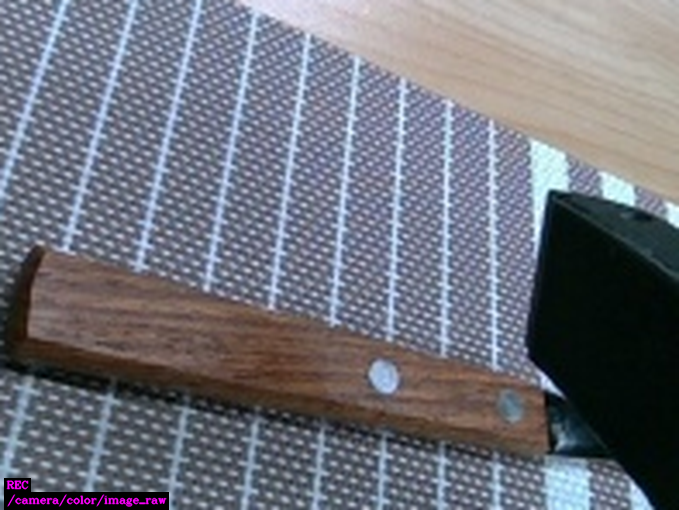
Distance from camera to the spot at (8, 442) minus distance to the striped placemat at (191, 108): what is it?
-3.7cm
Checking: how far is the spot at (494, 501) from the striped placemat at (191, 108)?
9.5cm
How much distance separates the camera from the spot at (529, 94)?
20.3cm
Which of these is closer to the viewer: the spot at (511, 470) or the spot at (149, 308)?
the spot at (149, 308)
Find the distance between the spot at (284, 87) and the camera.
15.9cm
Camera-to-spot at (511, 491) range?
15.6cm
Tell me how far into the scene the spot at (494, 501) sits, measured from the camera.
15.3cm
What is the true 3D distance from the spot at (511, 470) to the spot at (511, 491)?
0.4cm
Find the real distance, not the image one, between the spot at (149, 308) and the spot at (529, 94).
12.8cm
